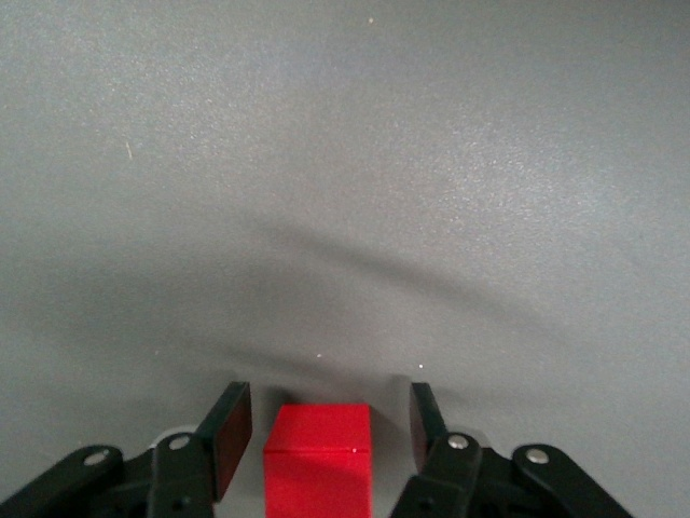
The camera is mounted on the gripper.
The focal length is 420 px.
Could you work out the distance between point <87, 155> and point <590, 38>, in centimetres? Approximately 20.3 centimetres.
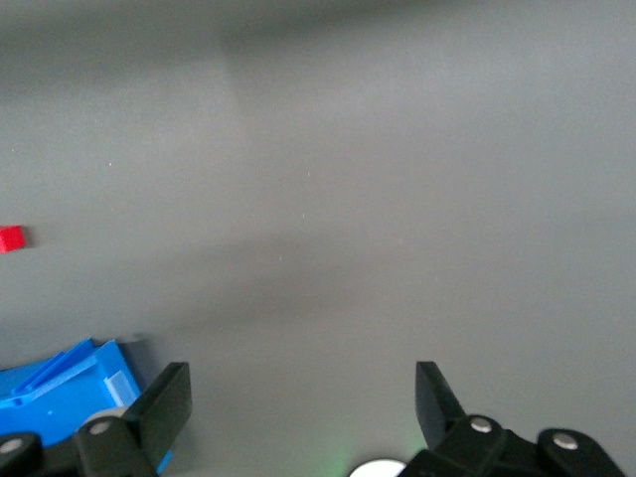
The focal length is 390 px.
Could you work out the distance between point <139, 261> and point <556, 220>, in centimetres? Approximately 65.9 centimetres.
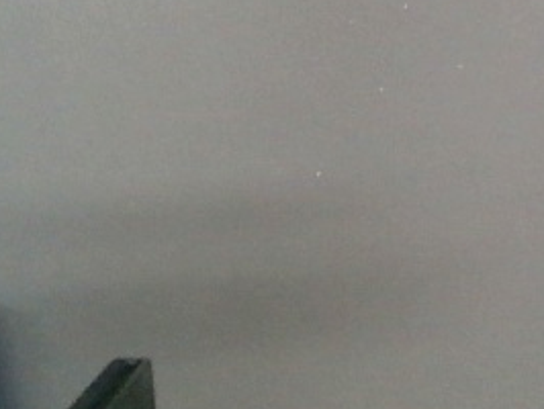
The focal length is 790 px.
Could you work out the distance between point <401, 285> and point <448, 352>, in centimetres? Approximately 6.7 centimetres.
